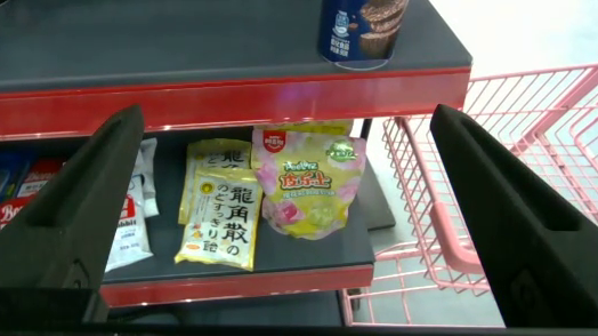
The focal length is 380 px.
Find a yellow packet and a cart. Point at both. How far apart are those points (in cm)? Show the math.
Yellow packet: at (218, 242), depth: about 63.8 cm
Cart: at (571, 97), depth: about 62.5 cm
Offset across the image: about 63.8 cm
Depth offset = 63.8 - 62.5 = 1.3 cm
Distance = sqrt(offset across the image^2 + depth offset^2) = sqrt(63.8^2 + 1.3^2) = 63.8 cm
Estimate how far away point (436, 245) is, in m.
0.489
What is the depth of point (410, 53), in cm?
31.5
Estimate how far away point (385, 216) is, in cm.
114.0
